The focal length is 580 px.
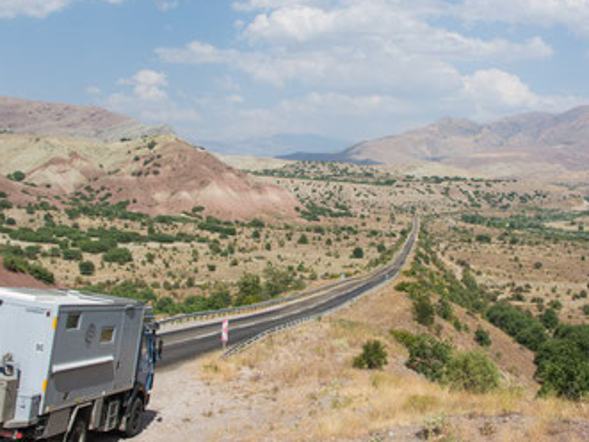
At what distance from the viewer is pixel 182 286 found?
59.6m

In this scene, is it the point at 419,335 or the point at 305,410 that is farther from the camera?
the point at 419,335

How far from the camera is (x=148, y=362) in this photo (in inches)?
678

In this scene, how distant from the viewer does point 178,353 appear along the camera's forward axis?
29.5 metres

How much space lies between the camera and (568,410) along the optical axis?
14.9 meters

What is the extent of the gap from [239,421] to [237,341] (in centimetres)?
1505

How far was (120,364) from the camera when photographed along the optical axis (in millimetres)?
14597

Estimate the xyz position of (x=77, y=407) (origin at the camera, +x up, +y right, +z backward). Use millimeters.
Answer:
(-3952, -4575, -13054)

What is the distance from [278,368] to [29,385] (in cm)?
1530

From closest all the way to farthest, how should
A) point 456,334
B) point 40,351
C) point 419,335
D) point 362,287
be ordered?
1. point 40,351
2. point 419,335
3. point 456,334
4. point 362,287

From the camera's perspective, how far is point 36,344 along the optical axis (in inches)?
463

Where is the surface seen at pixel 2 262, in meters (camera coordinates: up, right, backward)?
(-3.15, -22.25, -46.98)

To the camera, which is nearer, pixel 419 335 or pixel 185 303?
pixel 419 335

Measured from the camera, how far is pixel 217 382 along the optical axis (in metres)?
23.9

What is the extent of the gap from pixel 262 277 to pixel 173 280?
10.0m

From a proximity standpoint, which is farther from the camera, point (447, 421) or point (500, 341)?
point (500, 341)

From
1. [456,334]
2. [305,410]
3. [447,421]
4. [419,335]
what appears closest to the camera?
[447,421]

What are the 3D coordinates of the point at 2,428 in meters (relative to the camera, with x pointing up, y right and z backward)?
(-3.80, -5.32, -11.43)

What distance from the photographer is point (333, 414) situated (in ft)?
54.8

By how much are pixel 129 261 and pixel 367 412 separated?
53727mm

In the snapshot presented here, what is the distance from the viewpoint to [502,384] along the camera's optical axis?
84.0ft

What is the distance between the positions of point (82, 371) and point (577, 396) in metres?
22.6

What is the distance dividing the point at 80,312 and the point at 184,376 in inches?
503
